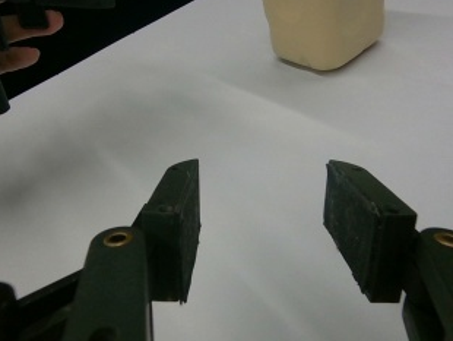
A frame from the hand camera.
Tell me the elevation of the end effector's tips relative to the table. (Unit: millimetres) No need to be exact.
The drop is 68 mm.
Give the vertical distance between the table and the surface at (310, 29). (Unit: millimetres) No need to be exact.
Its height is 41 mm.
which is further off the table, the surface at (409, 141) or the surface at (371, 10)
The surface at (371, 10) is higher.
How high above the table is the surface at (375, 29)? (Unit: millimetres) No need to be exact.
Its height is 18 mm.
